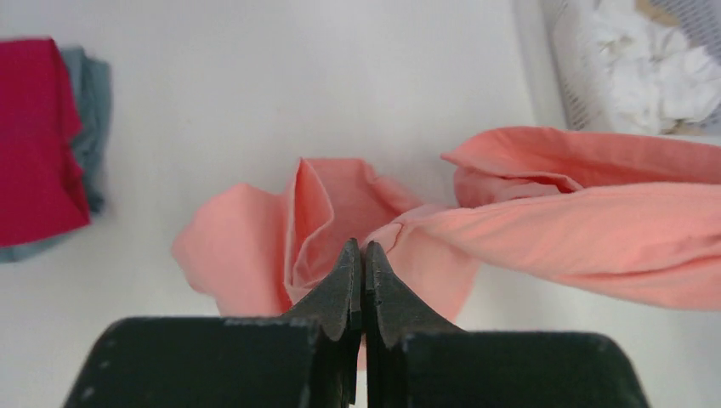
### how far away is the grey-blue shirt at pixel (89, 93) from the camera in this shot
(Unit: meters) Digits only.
0.408

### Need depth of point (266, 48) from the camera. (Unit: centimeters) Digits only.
47.9

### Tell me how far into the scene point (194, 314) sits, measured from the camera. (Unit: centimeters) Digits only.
38.9

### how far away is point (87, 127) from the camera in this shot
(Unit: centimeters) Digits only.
39.4

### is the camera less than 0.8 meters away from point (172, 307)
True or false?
True

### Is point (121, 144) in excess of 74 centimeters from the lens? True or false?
False

